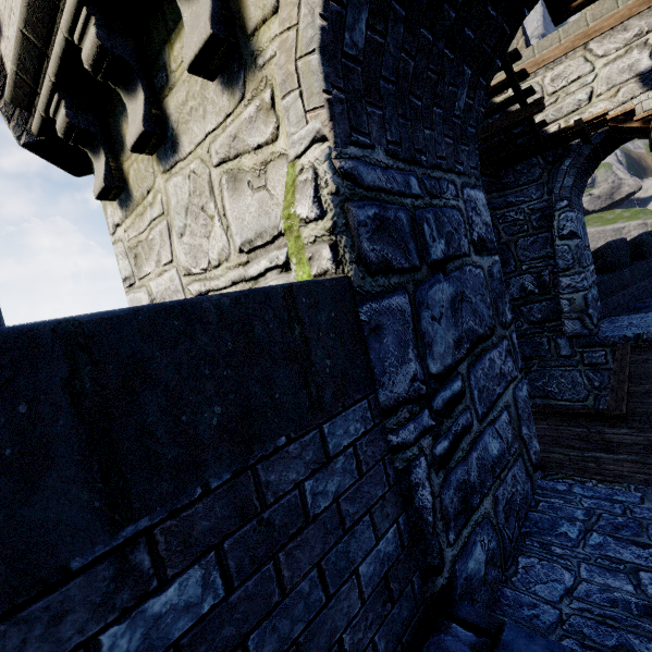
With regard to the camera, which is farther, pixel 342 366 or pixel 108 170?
pixel 108 170

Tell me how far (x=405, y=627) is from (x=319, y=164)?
7.02 feet

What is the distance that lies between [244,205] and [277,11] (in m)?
0.98

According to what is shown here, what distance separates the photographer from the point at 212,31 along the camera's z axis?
1.83m

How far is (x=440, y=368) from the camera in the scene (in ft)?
6.83

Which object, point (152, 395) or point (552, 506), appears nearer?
point (152, 395)

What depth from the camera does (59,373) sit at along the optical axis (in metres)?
0.79

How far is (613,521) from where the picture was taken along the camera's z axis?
262 centimetres

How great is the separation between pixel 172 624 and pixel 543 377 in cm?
953

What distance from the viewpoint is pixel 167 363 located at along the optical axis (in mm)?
963

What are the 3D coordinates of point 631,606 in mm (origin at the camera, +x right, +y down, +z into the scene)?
(1705, 1566, 1999)

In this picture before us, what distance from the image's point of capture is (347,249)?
162 cm

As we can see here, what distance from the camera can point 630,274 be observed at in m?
10.3

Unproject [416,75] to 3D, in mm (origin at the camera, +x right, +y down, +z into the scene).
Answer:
(554, -1549, 2142)

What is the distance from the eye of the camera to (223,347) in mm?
1097

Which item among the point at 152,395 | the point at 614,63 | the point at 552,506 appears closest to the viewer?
the point at 152,395

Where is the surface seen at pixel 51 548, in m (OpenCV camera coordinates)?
(-0.59, 0.47, 0.74)

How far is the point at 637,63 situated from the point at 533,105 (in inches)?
99.4

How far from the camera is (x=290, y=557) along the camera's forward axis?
3.88 ft

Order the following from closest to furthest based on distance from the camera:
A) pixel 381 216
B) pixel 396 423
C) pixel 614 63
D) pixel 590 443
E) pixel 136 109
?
1. pixel 396 423
2. pixel 381 216
3. pixel 136 109
4. pixel 590 443
5. pixel 614 63

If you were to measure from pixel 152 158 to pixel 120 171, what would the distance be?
0.71 m

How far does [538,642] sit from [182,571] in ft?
5.04

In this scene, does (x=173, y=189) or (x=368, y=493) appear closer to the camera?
(x=368, y=493)
